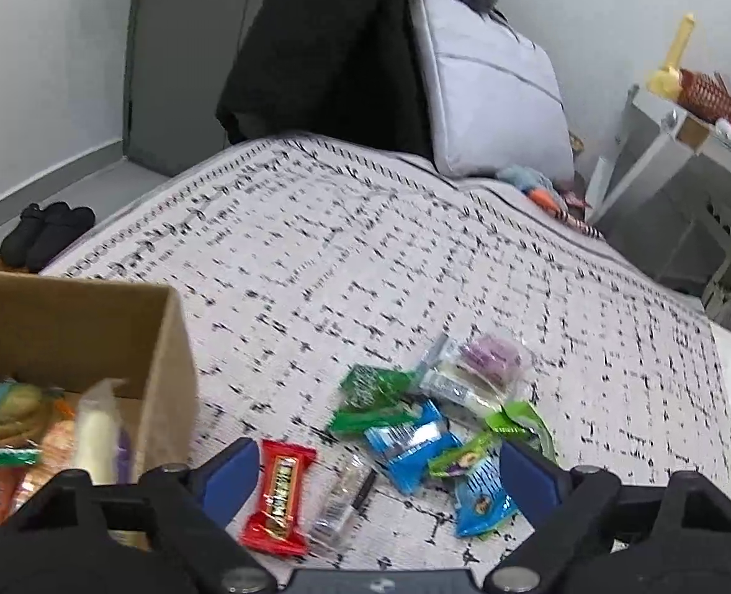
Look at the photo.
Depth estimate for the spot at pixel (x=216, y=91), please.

1165 mm

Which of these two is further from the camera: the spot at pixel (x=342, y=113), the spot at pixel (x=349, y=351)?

The spot at pixel (x=342, y=113)

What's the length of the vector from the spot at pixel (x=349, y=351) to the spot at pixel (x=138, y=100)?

1386 mm

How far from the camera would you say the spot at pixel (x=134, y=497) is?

80 mm

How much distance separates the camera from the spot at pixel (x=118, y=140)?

1346 mm

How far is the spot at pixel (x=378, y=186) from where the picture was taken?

530 mm

